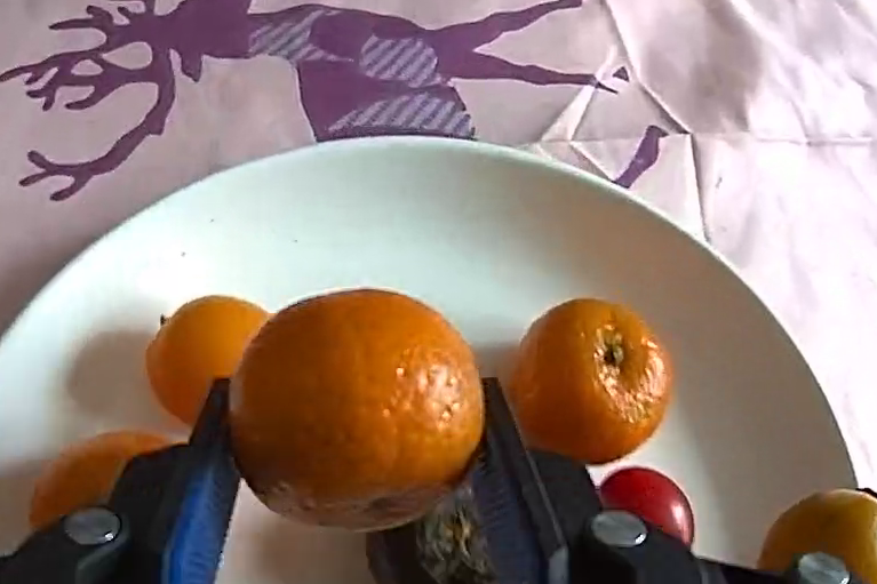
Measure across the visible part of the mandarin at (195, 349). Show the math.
Real span ≈ 3.0 cm
Edges: (161, 405), (229, 296)
Apparent span = sqrt((229 - 161)^2 + (405 - 296)^2) = 128 px
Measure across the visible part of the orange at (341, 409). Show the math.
Real span ≈ 3.8 cm
Edges: (230, 409), (483, 409)
Apparent span = 483 - 230 = 253 px
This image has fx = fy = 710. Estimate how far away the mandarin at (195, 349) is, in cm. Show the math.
Depth = focal length * real span / apparent span = 710 * 3.0 / 128 = 16.6 cm
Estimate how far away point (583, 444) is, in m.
0.164
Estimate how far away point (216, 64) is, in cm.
24.3
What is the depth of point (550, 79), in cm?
25.9
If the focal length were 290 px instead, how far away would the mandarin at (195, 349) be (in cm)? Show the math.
Depth = focal length * real span / apparent span = 290 * 3.0 / 128 = 6.8 cm
